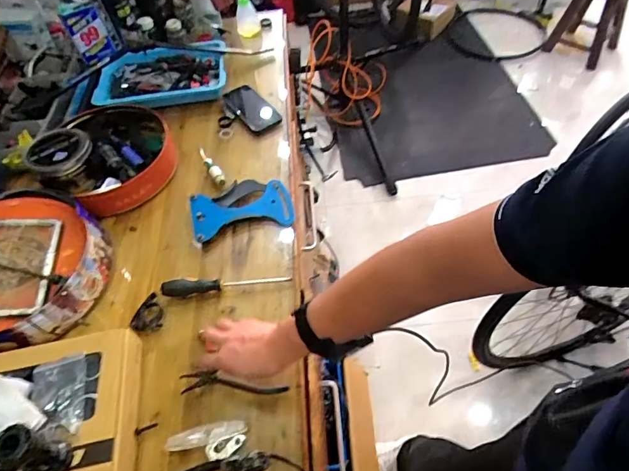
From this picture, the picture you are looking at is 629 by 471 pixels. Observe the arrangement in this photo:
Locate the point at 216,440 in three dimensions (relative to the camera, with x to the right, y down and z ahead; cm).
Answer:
(-13.6, 28.6, 58.8)

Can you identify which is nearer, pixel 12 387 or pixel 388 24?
pixel 12 387

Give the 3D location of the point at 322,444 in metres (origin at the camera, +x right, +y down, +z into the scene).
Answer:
(0.013, 0.307, 0.618)

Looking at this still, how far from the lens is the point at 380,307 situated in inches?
17.95

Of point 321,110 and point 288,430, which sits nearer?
point 288,430

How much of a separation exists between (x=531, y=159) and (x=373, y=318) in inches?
76.98

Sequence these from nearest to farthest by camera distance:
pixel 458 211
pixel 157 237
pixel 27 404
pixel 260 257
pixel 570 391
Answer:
pixel 570 391 < pixel 27 404 < pixel 260 257 < pixel 157 237 < pixel 458 211

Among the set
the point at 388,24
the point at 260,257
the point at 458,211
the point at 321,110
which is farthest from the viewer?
the point at 388,24

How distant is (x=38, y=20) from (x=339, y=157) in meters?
1.25

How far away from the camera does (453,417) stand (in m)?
1.32

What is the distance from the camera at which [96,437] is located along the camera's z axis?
0.57 m

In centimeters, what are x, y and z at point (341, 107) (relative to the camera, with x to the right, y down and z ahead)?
(15.3, -70.9, 235.3)

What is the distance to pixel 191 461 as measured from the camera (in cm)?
58.1

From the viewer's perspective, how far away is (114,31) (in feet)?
3.60

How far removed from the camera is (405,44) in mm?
2629

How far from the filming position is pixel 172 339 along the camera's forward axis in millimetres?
713

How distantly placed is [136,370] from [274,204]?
0.38m

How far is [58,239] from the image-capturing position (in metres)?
0.76

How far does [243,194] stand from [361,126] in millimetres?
1517

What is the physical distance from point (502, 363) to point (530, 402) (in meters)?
0.15

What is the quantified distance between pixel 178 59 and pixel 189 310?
0.70m

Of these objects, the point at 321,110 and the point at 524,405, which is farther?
the point at 321,110

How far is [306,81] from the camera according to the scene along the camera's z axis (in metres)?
2.22
